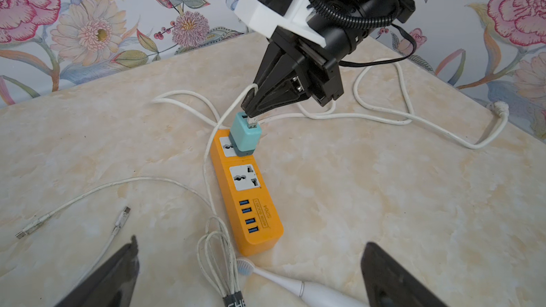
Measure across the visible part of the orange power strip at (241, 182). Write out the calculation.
Real size ≈ 15.8 cm
Opposite edges: (224, 129), (264, 250)
Size in pixels = √((264 − 224)² + (250 − 129)²) = 127 px
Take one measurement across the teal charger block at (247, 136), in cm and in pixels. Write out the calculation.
Real size ≈ 4.1 cm
Opposite edges: (230, 129), (258, 141)
Size in pixels = √((258 − 230)² + (141 − 129)²) = 30 px
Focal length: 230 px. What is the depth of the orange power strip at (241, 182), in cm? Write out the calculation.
Depth = focal length × real size ÷ size in pixels = 230 × 15.8 ÷ 127 = 28.6 cm
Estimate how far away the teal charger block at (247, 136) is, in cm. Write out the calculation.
Depth = focal length × real size ÷ size in pixels = 230 × 4.1 ÷ 30 = 31.4 cm
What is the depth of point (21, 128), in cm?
38.3
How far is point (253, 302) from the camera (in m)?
0.251
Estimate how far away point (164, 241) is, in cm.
28.5
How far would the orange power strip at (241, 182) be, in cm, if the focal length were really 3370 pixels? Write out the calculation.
Depth = focal length × real size ÷ size in pixels = 3370 × 15.8 ÷ 127 = 419.3 cm
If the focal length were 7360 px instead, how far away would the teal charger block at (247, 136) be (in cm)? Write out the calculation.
Depth = focal length × real size ÷ size in pixels = 7360 × 4.1 ÷ 30 = 1005.9 cm
